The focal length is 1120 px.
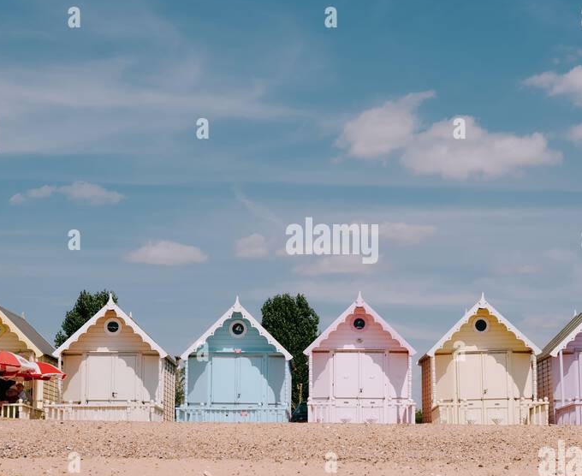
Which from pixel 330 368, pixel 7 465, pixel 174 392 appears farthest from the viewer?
pixel 174 392

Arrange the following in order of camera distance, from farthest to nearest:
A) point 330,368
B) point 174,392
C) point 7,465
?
point 174,392 → point 330,368 → point 7,465

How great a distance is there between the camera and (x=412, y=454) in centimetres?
2678

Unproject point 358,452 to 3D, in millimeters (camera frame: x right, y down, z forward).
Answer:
(1619, 5173, 26906)

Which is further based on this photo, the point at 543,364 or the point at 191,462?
the point at 543,364

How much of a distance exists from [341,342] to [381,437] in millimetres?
9267

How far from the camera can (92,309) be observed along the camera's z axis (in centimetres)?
7132

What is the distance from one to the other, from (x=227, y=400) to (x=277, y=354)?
2.33m

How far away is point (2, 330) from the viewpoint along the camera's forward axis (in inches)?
1593

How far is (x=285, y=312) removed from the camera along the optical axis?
7380cm

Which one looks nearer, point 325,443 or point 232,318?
point 325,443

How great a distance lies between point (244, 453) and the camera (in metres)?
26.9

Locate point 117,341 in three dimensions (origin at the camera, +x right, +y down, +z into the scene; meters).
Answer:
(-6.04, 3.61, 39.36)

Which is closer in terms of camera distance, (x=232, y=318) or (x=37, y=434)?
(x=37, y=434)

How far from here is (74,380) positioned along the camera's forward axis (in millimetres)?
39266

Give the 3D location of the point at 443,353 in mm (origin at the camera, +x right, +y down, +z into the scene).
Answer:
(5280, 3982, 38584)

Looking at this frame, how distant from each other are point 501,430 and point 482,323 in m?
8.05

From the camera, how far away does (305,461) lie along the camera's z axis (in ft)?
84.3

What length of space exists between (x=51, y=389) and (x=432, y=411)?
48.7ft

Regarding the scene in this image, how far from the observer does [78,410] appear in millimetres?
38782

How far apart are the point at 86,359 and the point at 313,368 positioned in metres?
7.99

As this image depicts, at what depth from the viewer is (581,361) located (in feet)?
125

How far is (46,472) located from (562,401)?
797 inches
